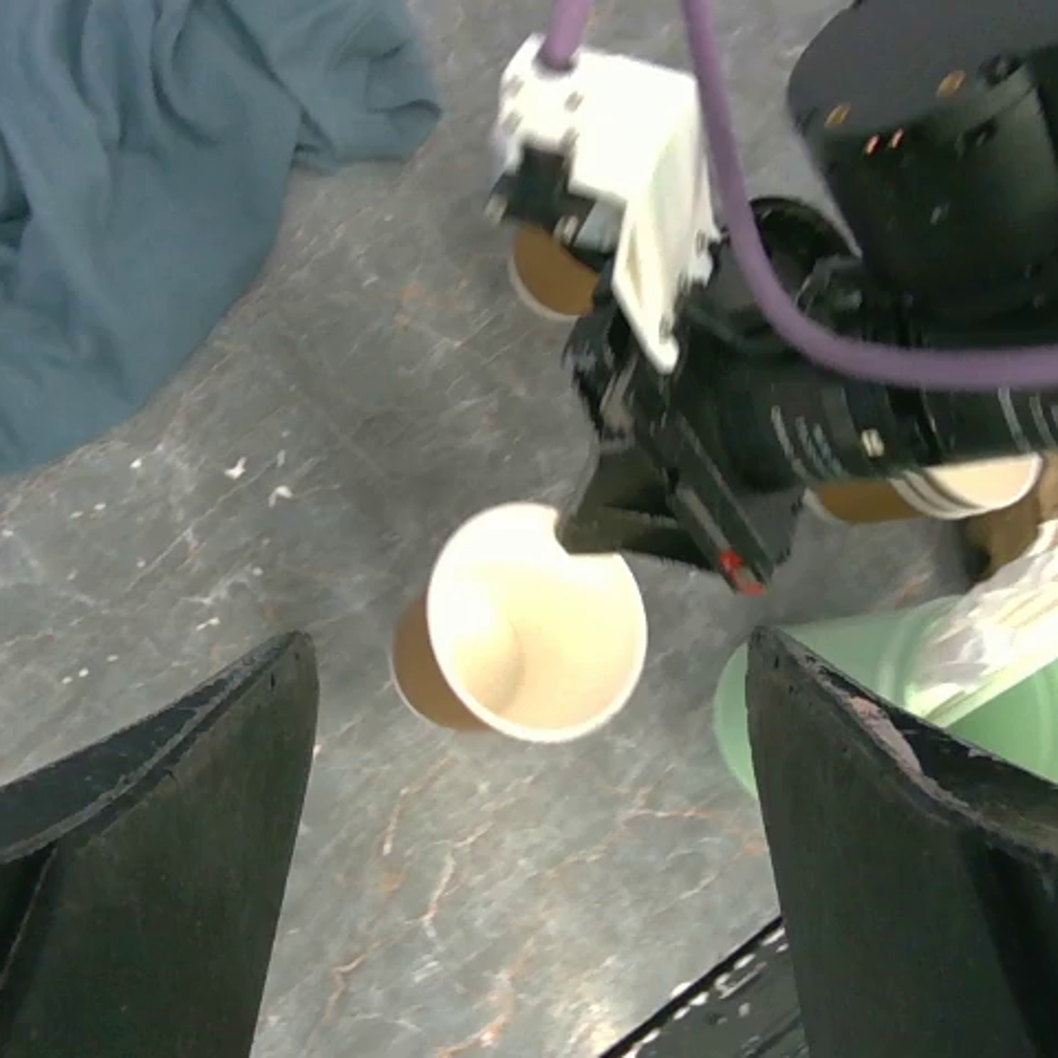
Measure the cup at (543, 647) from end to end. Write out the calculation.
True size ≈ 8.4 cm
Endpoints: (430, 579), (626, 697)
Apparent size = √((626 - 430)² + (697 - 579)²) = 229 px
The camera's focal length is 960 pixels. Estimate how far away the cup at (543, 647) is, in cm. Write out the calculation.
Depth = focal length × true size / apparent size = 960 × 8.4 / 229 = 35.2 cm
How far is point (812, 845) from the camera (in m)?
0.113
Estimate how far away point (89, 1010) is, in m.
0.073
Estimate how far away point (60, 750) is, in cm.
42.2
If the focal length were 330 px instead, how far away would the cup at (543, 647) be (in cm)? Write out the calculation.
Depth = focal length × true size / apparent size = 330 × 8.4 / 229 = 12.1 cm
